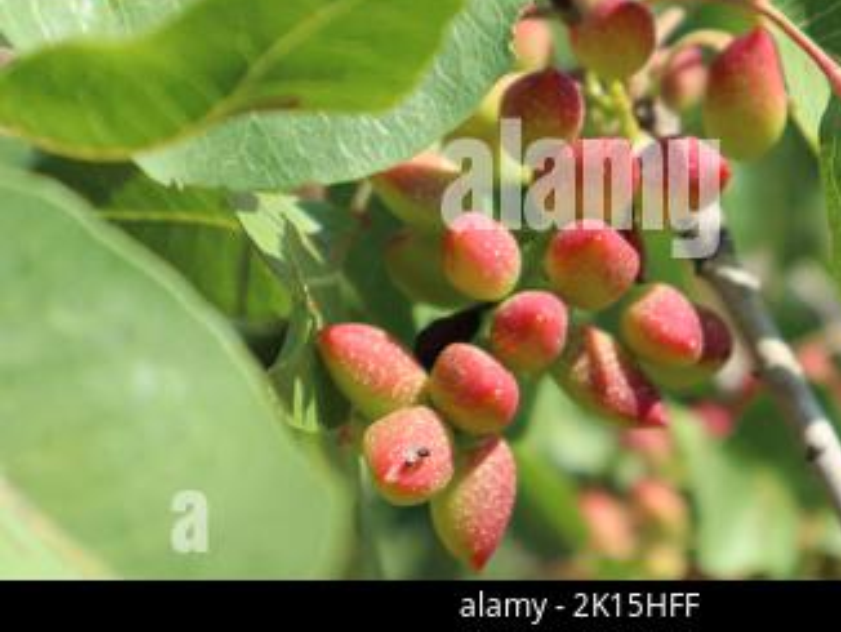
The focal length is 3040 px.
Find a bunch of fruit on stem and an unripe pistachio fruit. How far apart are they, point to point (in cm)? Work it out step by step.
Bunch of fruit on stem: at (555, 272), depth ≈ 49.0 cm
Unripe pistachio fruit: at (478, 504), depth ≈ 47.5 cm
Gap across the image ≈ 3.8 cm
Depth gap = 49.0 - 47.5 = 1.5 cm
Distance = sqrt(gap across the image^2 + depth gap^2) = sqrt(3.8^2 + 1.5^2) = 4.1 cm
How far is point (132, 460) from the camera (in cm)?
38.1
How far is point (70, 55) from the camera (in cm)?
39.5
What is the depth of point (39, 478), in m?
0.384
